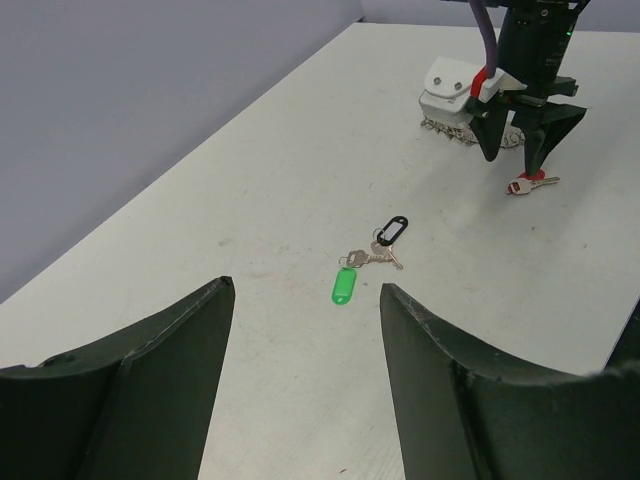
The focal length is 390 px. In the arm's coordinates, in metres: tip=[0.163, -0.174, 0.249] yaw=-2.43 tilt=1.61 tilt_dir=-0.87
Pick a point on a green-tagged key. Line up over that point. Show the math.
Green-tagged key: pixel (345, 280)
Where the gripper would land: (395, 454)
Offset right in the image ≈ -0.036 m
Offset up in the image ≈ 0.180 m
Image right, in the arm's axes = (cos(yaw), sin(yaw)) = (cos(-2.43), sin(-2.43)) = (-0.757, -0.653)
Image up, in the arm's axes = (-sin(yaw), cos(yaw)) = (0.653, -0.757)
Move = offset right * image right + offset up * image up = -0.036 * (-0.757, -0.653) + 0.180 * (0.653, -0.757) = (0.145, -0.113) m
Goal = tip + move = (0.163, -0.174) + (0.145, -0.113) = (0.308, -0.287) m
Distance to move = sqrt(0.145^2 + (-0.113)^2) = 0.184 m
Lined up before the move (within 0.02 m)? 0.184 >= 0.02, so no
